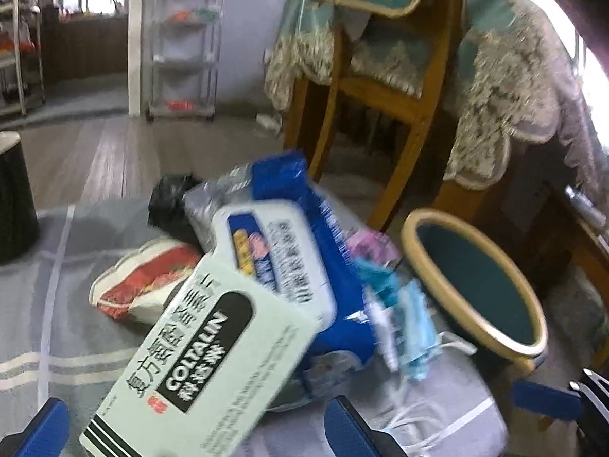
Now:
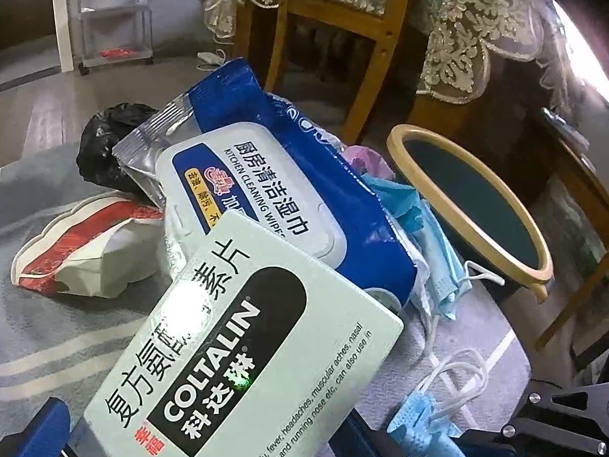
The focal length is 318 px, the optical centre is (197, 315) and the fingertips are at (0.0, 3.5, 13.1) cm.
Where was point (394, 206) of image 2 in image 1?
[377, 284]
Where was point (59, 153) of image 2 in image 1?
[123, 203]
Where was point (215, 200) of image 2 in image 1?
[252, 261]
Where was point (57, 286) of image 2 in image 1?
[129, 316]
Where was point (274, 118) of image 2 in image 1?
[310, 207]
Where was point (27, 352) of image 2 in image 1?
[81, 353]
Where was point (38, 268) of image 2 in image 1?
[113, 298]
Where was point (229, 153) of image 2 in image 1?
[270, 226]
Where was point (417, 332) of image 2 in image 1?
[390, 388]
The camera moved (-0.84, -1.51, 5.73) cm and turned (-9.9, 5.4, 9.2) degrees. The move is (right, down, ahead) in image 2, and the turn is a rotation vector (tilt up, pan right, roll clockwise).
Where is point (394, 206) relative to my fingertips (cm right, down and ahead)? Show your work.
In image 1: (377, 284)
Lens distortion: too large to triangulate
Estimated depth ≈ 13.5 cm
Right of the camera ≈ 10.2 cm
Down from the camera ≈ -5.7 cm
Offset = (right, down, depth) - fingertips = (10.2, -5.7, 13.5) - (0.0, 3.5, 13.1) = (10.2, -9.2, 0.4) cm
Between the fingers? no
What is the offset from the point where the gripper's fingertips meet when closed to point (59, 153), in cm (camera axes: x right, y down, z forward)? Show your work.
In image 1: (123, 203)
Lens distortion: too large to triangulate
Estimated depth ≈ 25.3 cm
Right of the camera ≈ -13.1 cm
Down from the camera ≈ -15.4 cm
Offset = (right, down, depth) - fingertips = (-13.1, -15.4, 25.3) - (0.0, 3.5, 13.1) = (-13.1, -18.9, 12.2) cm
Between the fingers? no
